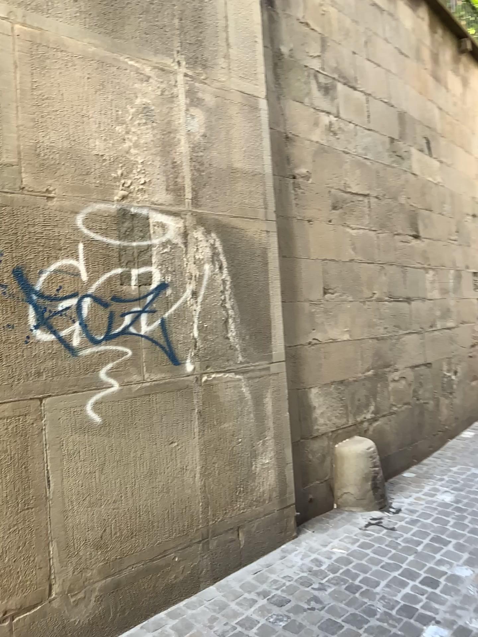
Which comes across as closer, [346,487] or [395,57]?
[346,487]

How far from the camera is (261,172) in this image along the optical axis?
10.9 feet

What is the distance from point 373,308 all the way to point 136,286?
2324 mm

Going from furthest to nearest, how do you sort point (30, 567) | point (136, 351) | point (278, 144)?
point (278, 144) > point (136, 351) > point (30, 567)

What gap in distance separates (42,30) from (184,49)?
799 millimetres

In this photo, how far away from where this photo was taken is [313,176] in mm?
3861

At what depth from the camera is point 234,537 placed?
305cm

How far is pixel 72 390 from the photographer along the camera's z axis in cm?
244

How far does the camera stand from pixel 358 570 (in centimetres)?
295

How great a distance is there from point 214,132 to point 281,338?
1.33 meters

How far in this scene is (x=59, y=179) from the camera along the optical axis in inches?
95.7

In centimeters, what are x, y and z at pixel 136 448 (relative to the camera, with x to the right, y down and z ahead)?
(-51, 65, 265)

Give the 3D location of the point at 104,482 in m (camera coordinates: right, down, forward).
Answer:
(-0.65, 0.79, 2.54)

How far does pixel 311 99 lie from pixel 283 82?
30cm

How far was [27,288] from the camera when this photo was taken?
232 cm

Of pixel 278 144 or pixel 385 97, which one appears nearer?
pixel 278 144

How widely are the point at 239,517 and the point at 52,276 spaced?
173 centimetres

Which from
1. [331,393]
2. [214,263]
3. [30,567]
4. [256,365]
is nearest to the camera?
[30,567]

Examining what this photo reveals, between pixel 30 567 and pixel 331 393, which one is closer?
pixel 30 567

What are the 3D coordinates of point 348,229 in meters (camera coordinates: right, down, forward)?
(0.85, -0.69, 4.16)

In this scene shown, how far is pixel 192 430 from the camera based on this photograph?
288 cm

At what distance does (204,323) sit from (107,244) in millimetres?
703

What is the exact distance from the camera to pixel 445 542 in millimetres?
3207
